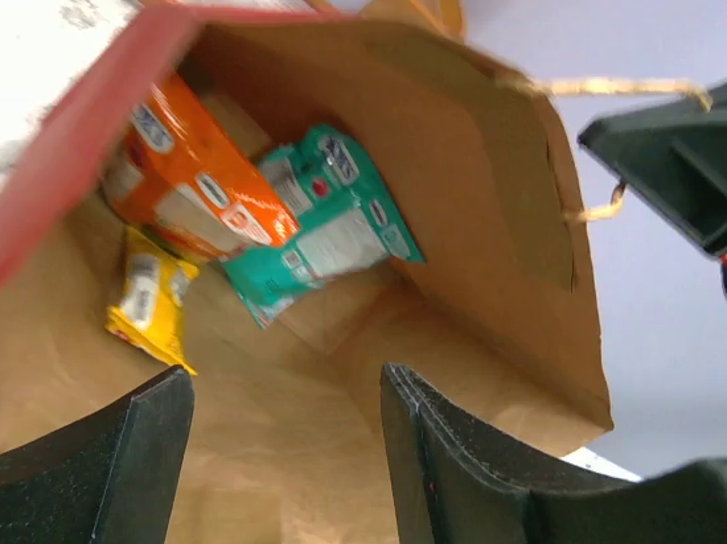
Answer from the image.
Q1. To place the small yellow packet at pixel [153, 297] at the orange packet at pixel [193, 177], would a person move it down or up in the picture?
A1. Up

Q2. Is the orange packet at pixel [193, 177] to the left or right of the teal packet at pixel [317, 233] in the image?
A2. Left

Q3. which way does the teal packet at pixel [317, 233] need to move to get to the small yellow packet at pixel [153, 297]? left or right?
A3. Left

